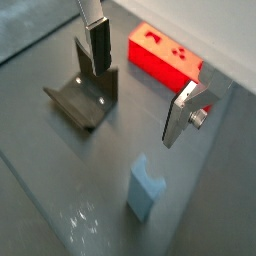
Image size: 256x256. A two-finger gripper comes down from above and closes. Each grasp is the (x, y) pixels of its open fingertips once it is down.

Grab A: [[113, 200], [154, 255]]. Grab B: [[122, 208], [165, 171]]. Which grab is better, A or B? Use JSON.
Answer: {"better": "B", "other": "misses"}

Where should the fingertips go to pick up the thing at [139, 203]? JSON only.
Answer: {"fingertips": [[126, 166], [164, 213]]}

